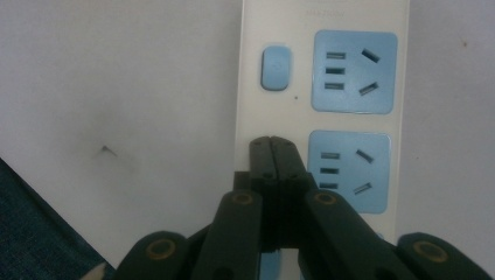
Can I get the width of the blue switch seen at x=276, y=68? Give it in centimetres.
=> Looks like 1.2 centimetres.
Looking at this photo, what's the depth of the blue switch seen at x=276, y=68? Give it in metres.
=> About 0.106 metres from the camera.
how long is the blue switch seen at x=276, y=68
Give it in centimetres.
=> It's 1.8 centimetres long.
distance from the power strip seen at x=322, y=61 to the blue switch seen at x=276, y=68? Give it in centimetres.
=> It's about 2.0 centimetres.
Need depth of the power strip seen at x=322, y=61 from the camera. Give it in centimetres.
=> Looks like 10.6 centimetres.
